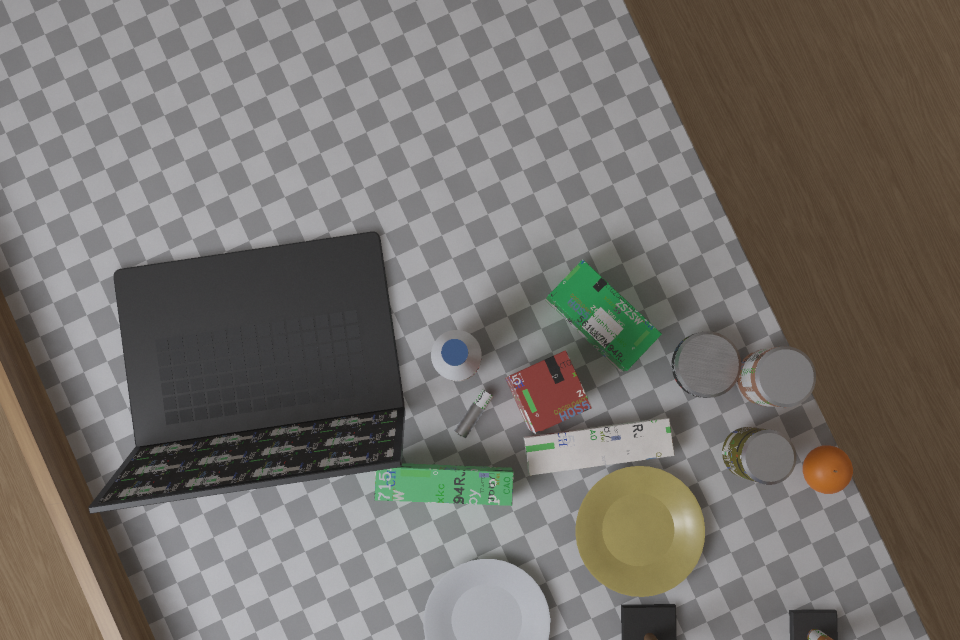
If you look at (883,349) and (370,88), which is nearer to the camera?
(370,88)

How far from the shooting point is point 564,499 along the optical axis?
1.531 meters

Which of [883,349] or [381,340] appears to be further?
[883,349]

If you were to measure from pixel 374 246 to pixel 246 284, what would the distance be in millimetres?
173

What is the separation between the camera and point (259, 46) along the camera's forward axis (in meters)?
1.568

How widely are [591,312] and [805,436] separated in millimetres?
333

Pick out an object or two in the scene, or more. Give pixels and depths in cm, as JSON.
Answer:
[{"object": "box", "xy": [598, 446], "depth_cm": 149.8}, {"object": "laptop", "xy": [257, 371], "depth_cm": 152.8}]

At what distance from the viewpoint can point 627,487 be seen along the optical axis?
1523 mm

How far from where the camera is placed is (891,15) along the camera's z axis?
2.239 m

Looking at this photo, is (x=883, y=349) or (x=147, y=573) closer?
(x=147, y=573)

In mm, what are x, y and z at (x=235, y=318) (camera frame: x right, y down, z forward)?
(-317, -2, 1533)

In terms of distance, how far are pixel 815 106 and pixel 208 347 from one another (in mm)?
1283

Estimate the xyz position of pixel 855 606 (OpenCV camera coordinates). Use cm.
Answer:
(48.3, 36.9, 152.3)

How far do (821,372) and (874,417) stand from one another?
0.128 meters

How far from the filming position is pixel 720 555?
152.7cm

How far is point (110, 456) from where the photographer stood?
5.033 ft

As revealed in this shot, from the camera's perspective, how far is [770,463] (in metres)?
1.413

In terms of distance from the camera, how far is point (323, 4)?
5.156ft
